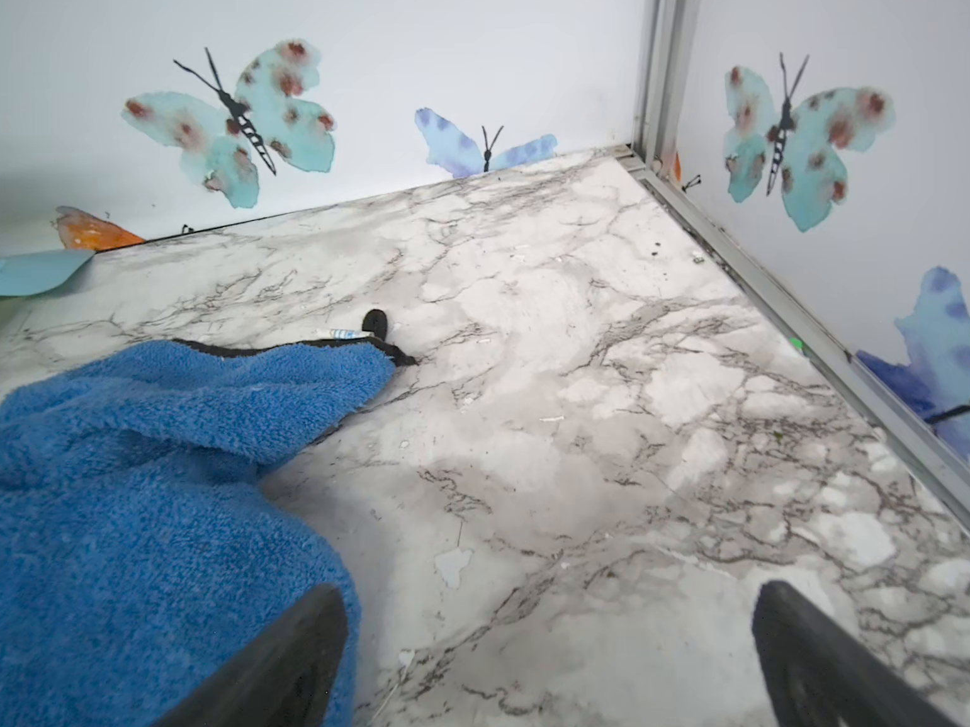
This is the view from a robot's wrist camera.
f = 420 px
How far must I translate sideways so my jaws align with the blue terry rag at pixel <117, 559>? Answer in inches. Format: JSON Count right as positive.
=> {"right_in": -5.1}
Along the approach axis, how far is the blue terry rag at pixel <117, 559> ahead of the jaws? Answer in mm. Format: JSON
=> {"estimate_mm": 27}
